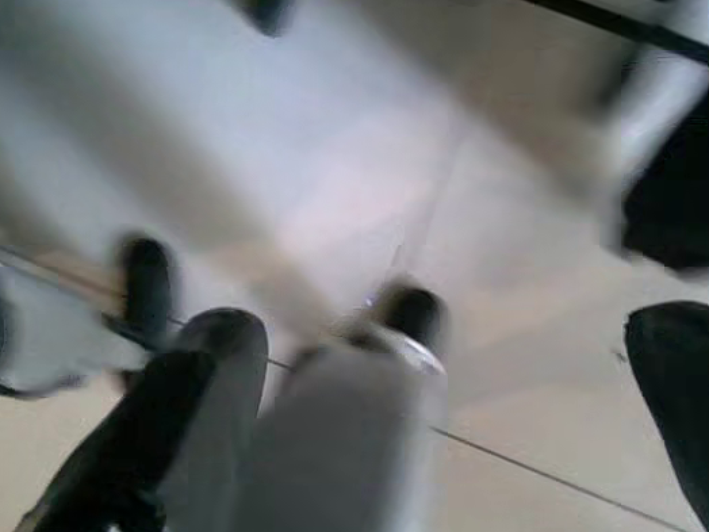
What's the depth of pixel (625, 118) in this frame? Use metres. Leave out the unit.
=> 0.542
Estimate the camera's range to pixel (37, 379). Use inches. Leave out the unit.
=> 15.4
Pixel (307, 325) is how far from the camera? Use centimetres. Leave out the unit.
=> 61.9
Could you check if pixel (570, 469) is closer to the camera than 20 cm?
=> No.
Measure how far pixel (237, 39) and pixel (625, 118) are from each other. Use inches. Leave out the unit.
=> 16.5
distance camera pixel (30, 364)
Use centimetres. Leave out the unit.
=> 38.1
